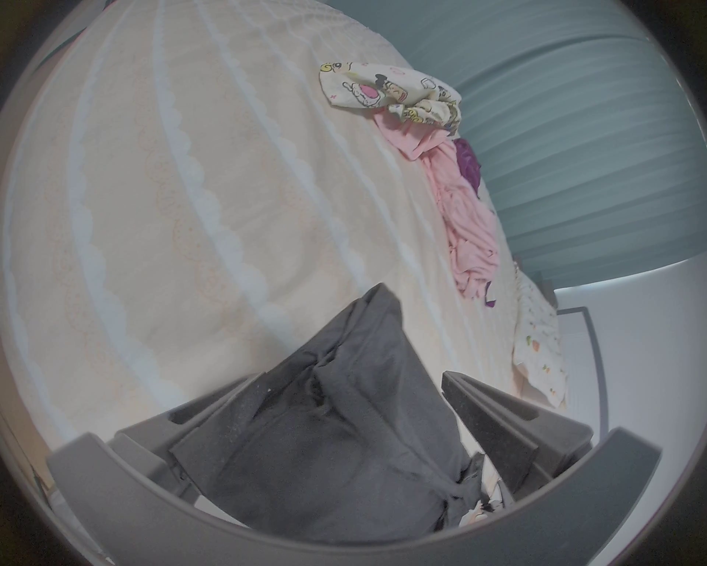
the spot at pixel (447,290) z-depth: 265mm
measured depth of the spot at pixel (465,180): 281mm
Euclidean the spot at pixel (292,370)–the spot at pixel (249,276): 64mm
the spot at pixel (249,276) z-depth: 108mm
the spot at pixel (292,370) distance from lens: 112mm
